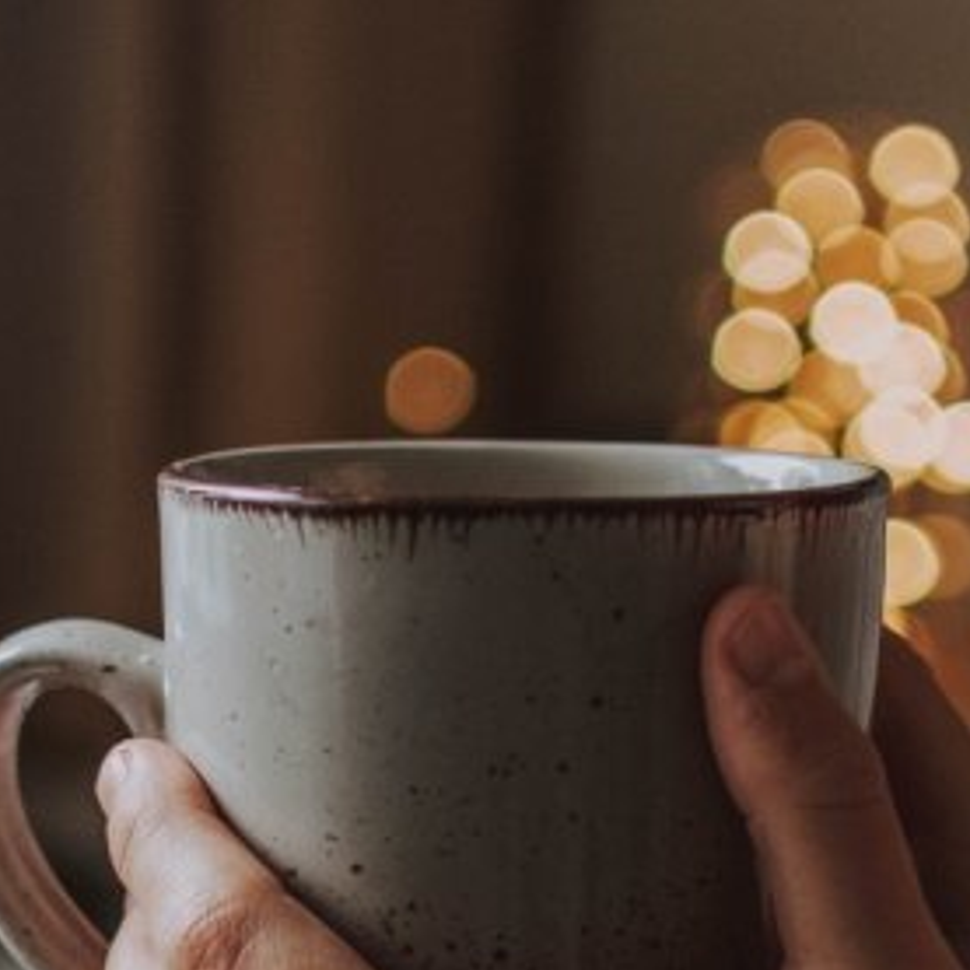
> Could you estimate how far the mug seen at (456, 723) is from the camera?
A. 476 mm B. 273 mm
A.
> The dark purple mug rim seen at (523, 502): more than 240 mm from the lens or not?
A. No B. Yes
B.
> How far back from the lens is the spot at pixel (320, 894)?
A. 249 mm B. 962 mm C. 489 mm
C.
> For the log: distance between the mug seen at (456, 723) and the dark purple mug rim seen at (523, 502)?
28 mm
> For this image, determine the depth of the spot at pixel (845, 852).
A. 230 mm B. 1010 mm C. 482 mm D. 2117 mm
C.
